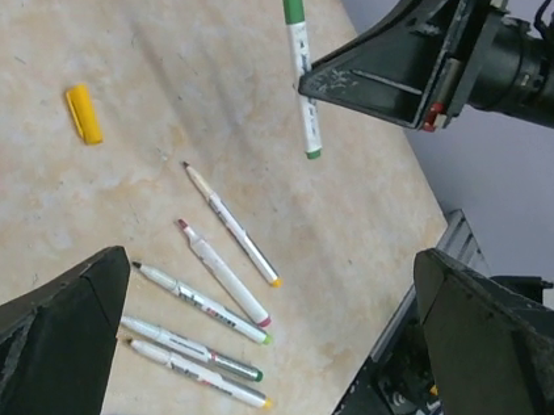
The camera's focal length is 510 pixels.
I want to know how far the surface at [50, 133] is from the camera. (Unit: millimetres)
331 millimetres.
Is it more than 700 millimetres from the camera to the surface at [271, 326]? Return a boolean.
False
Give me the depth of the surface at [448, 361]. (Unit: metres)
0.122 metres.
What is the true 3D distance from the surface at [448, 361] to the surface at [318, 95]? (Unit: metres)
0.236 metres.
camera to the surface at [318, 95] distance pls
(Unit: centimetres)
33.1 centimetres.
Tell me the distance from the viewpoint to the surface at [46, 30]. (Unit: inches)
13.8 inches.
